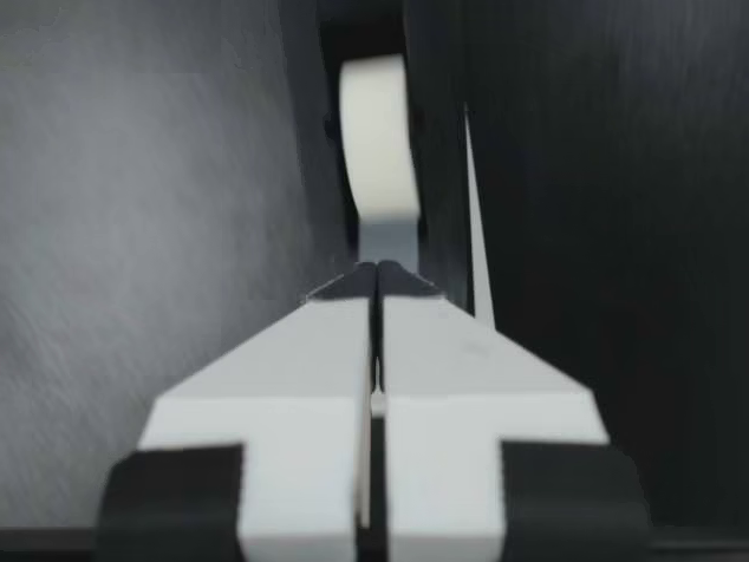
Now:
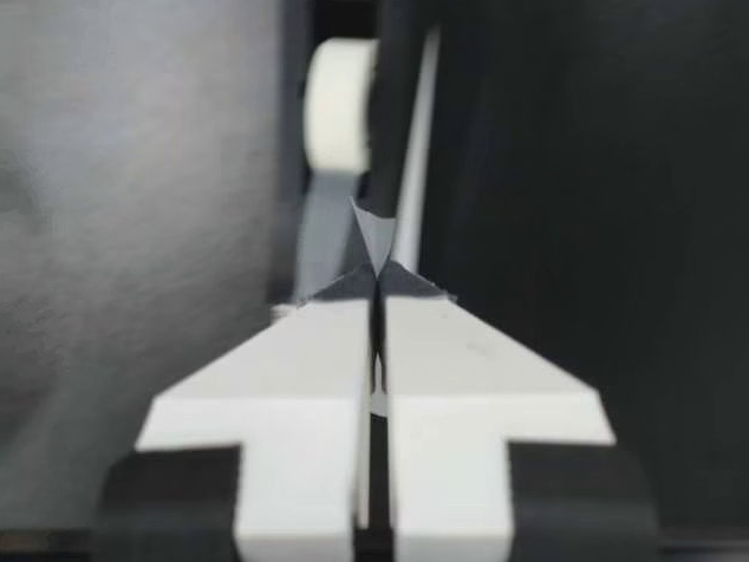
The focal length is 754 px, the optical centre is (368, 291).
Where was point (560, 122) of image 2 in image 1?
[629, 112]
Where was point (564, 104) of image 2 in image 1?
[628, 90]
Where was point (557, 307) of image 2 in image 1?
[677, 336]
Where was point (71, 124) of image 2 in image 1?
[36, 238]
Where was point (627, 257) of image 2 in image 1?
out of view
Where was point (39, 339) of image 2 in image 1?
[32, 511]
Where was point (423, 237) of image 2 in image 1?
[490, 285]
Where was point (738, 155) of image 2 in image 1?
out of view
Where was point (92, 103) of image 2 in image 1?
[59, 208]
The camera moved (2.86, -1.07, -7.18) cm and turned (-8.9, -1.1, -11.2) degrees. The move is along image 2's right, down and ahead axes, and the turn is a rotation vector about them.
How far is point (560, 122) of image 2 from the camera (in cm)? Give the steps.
Match in image 1: (629, 112)
Lens distortion: small
Corrected for the turn = (629, 112) rotated by (8.9, 1.1, 11.2) degrees = (701, 41)
Parallax in x = 701 - 560 = 141 px
Pixels from centre = 701 - 368 = 333 px
Depth = (focal length · move right - pixels from centre · move ahead) / parallax = (754 · 2.86 - 333 · (-7.18)) / 141 = (2156.44 - (-2390.94)) / 141 = 4547.38 / 141 = 32.3 cm
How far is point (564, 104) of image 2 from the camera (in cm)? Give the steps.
Match in image 1: (628, 90)
Lens distortion: small
Corrected for the turn = (628, 90) rotated by (8.9, 1.1, 11.2) degrees = (706, 17)
Parallax in x = 706 - 564 = 142 px
Pixels from centre = 706 - 368 = 338 px
Depth = (focal length · move right - pixels from centre · move ahead) / parallax = (754 · 2.86 - 338 · (-7.18)) / 142 = (2156.44 - (-2426.84)) / 142 = 4583.28 / 142 = 32.3 cm
